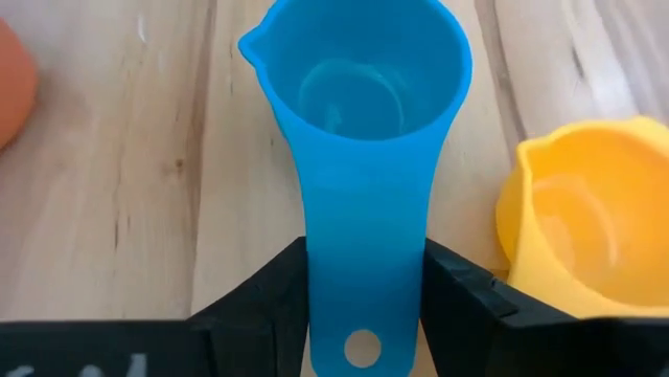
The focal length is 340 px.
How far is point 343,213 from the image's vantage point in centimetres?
8.8

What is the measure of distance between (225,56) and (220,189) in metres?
0.067

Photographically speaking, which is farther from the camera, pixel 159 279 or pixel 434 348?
pixel 159 279

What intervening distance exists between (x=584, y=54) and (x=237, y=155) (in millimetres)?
179

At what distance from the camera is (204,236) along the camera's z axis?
0.133m

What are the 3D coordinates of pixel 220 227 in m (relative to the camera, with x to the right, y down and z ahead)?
(-0.046, 0.015, 0.135)

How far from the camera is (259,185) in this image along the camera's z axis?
141 millimetres

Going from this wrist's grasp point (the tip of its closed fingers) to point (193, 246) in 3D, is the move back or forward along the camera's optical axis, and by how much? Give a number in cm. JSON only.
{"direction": "forward", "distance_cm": 2.3}

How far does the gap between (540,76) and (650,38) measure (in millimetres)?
68

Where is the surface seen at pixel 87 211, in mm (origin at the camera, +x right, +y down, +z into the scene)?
(-99, 8, 135)

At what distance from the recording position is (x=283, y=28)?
10.2cm

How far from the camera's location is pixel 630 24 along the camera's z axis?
178mm

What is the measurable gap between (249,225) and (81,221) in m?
0.066

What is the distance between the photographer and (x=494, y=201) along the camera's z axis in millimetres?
143

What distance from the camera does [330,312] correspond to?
9.0 cm

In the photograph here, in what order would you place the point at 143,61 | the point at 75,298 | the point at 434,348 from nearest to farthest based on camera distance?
the point at 434,348
the point at 75,298
the point at 143,61

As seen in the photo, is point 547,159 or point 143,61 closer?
point 547,159

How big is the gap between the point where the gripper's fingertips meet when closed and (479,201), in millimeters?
62

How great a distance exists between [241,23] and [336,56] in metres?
0.077

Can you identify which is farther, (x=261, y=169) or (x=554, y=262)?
(x=261, y=169)

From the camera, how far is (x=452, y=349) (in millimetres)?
77

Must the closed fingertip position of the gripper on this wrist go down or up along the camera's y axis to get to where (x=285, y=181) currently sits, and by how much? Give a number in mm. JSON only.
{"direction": "up", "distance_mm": 22}

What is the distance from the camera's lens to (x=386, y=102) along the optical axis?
0.403 ft

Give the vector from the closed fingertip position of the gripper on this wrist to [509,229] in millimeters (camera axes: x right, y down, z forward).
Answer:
(49, -5, 6)

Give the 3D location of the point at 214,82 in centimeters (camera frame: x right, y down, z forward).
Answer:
(-5.6, -5.0, 15.7)

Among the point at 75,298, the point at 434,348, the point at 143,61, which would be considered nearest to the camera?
the point at 434,348

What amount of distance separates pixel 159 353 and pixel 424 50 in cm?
10.9
